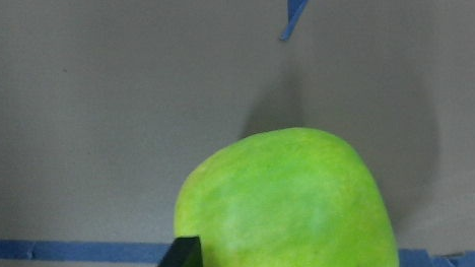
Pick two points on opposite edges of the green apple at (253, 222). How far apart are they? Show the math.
Actual size ≈ 7.9 cm
Opposite edges: (175, 222), (389, 222)
Size in pixels = 389 - 175 = 214 px
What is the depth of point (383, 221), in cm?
17.3
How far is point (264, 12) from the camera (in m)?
0.213
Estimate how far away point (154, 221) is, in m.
0.224
